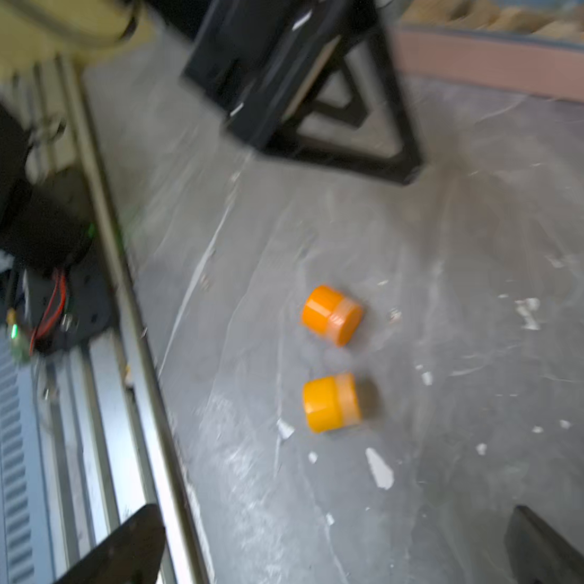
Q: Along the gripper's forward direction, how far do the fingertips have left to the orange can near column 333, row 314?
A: 166 mm
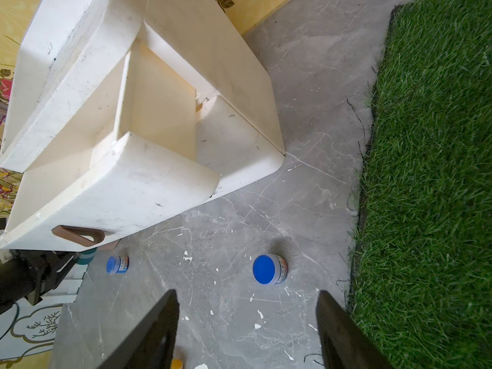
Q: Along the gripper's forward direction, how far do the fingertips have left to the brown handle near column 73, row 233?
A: 89 mm
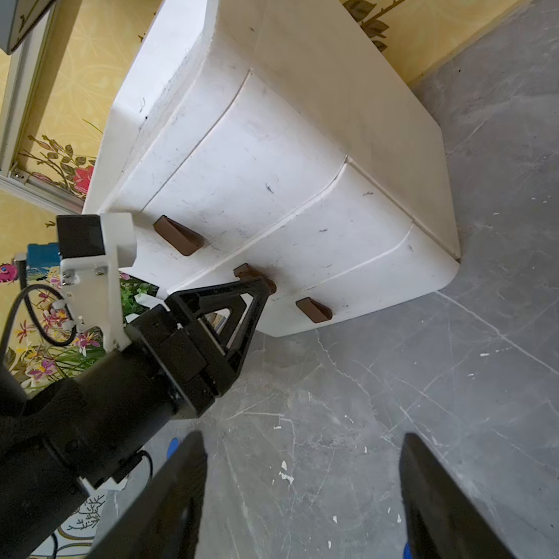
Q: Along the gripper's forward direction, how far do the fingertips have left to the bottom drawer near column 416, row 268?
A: 188 mm
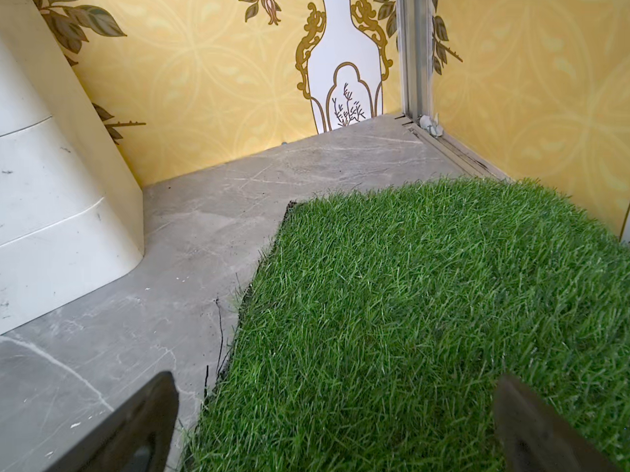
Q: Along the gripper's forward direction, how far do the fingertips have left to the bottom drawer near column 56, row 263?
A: 180 mm
